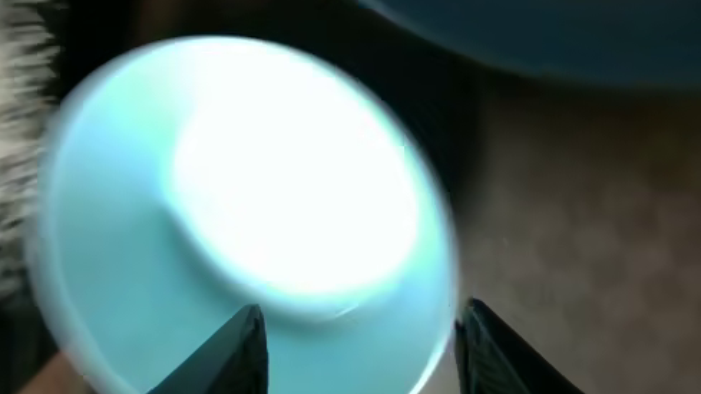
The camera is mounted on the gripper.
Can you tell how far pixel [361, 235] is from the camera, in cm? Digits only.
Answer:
16.1
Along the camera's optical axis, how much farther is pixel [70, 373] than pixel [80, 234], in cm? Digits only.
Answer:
6.0
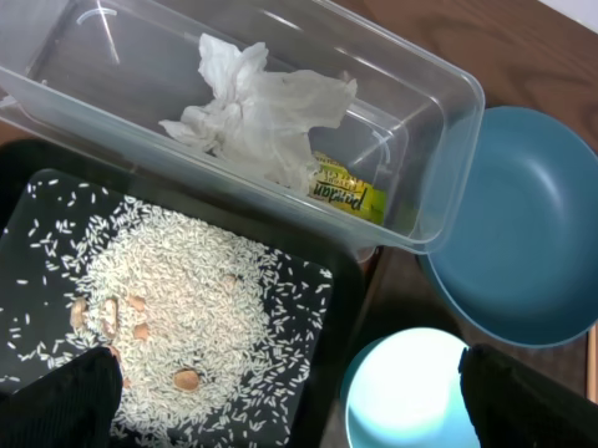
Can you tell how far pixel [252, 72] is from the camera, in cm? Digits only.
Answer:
31.3
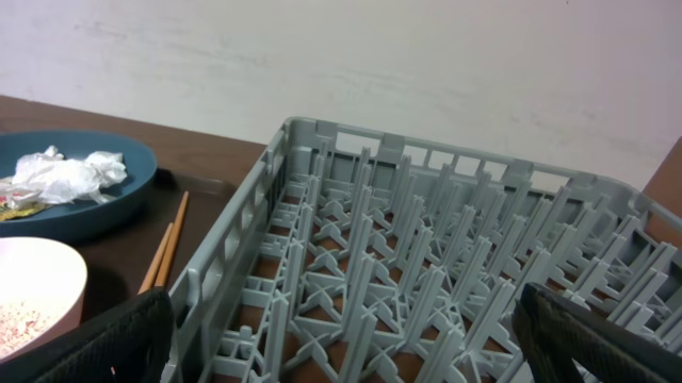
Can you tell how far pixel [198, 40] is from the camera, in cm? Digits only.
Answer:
54.7
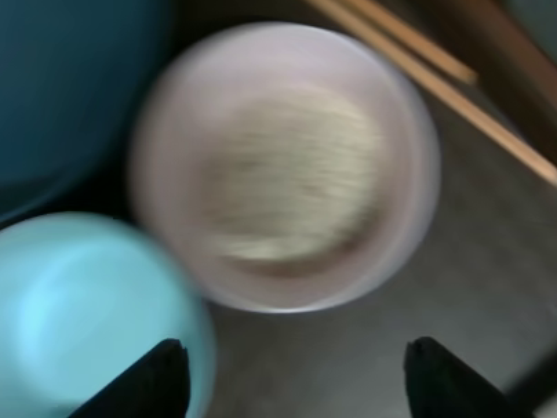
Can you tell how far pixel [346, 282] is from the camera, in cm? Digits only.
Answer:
21.3
